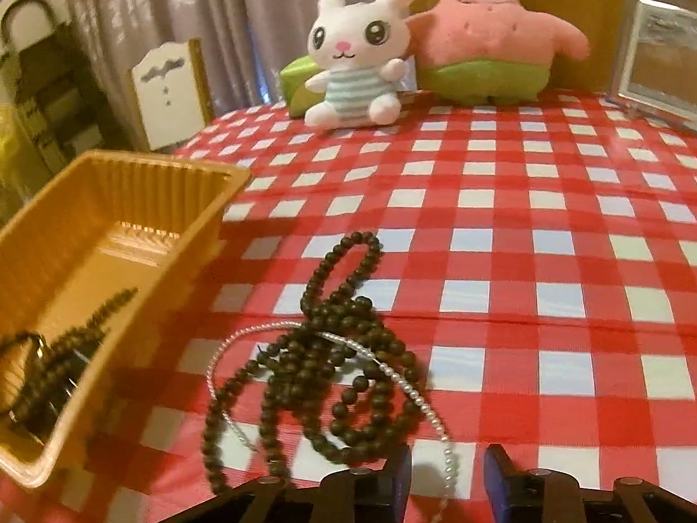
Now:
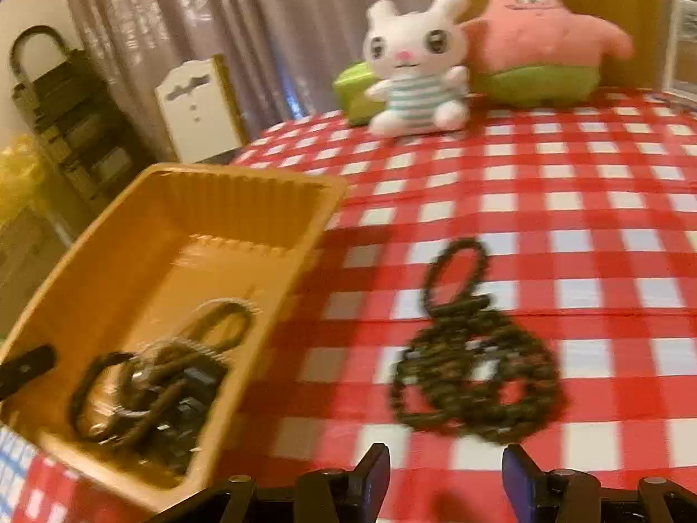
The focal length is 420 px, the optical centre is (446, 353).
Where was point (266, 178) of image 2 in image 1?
[178, 166]
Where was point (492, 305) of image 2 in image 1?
[370, 305]
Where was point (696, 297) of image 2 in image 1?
[605, 307]
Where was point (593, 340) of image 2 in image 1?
[473, 348]
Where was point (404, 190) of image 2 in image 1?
[321, 182]
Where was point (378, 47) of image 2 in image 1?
[320, 37]
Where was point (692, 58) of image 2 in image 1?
[653, 62]
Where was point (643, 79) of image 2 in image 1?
[599, 81]
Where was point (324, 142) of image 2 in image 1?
[264, 132]
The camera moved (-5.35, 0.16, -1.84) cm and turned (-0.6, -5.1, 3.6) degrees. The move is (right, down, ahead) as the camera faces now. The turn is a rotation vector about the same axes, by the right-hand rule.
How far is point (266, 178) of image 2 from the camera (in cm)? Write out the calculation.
In image 1: (178, 166)
Lens distortion: too large to triangulate
Estimated depth ≈ 29.8 cm
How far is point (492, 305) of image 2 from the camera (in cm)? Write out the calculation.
In image 1: (370, 305)
Lens distortion: small
With the camera's turn undone = (370, 305) rotated by (0.6, 5.1, -3.6) degrees = (405, 305)
Disparity in x = 405 - 492 = -87 px
Pixels from centre = 405 - 446 = -41 px
Depth = (focal length × move right - pixels from centre × move ahead) / disparity = (420 × (-5.35) - (-41) × (-1.84)) / (-87) = (-2247 - 75.44) / (-87) = -2322.44 / (-87) = 26.7 cm
